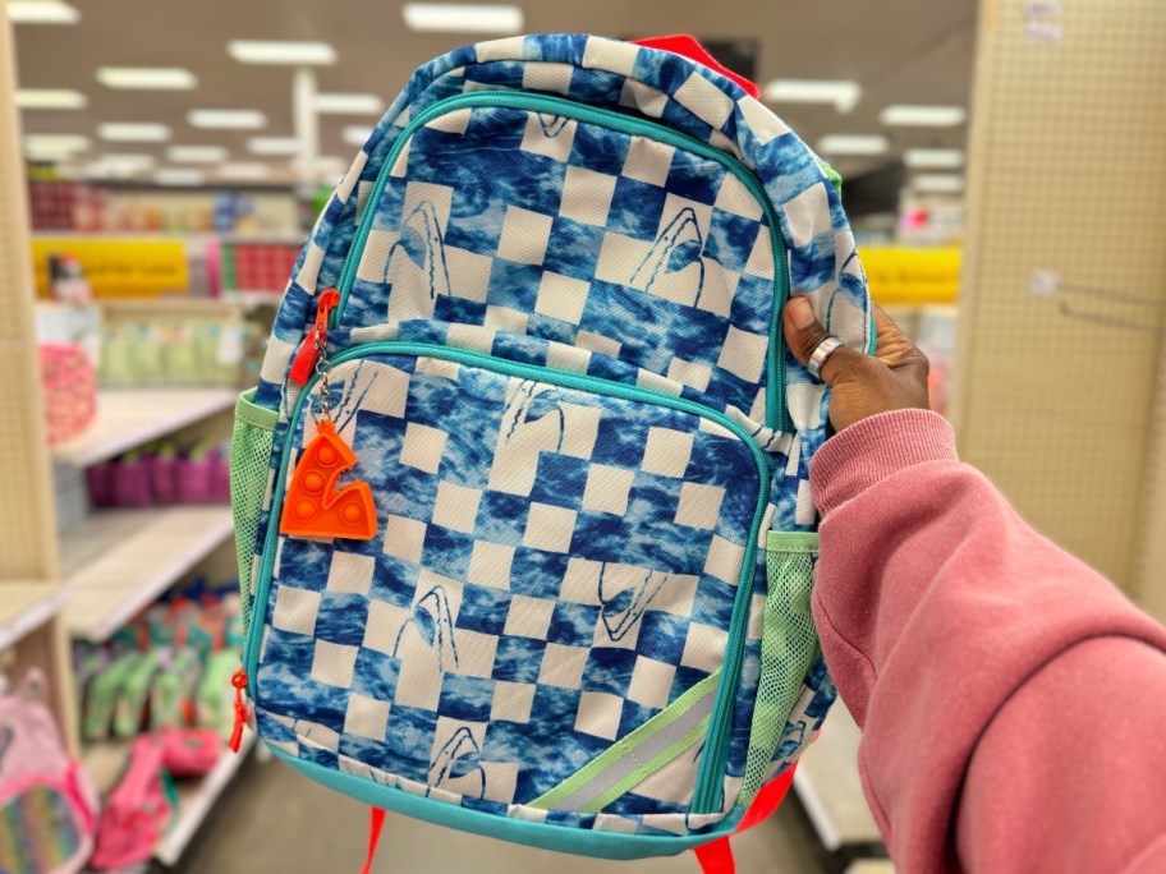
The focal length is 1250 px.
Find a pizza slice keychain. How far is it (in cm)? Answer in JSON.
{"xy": [326, 465], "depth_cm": 69.6}
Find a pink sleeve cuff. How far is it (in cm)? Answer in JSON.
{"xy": [877, 454], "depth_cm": 61.0}
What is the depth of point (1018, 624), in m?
0.493
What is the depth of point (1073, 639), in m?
0.481
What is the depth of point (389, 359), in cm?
69.5
